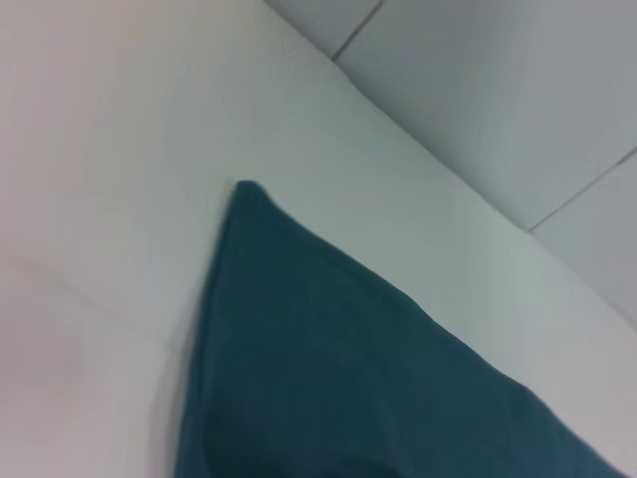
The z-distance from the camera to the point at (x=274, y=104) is 0.594 meters.
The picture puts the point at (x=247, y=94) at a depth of 0.567 meters.
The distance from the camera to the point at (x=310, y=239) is 0.461 meters.
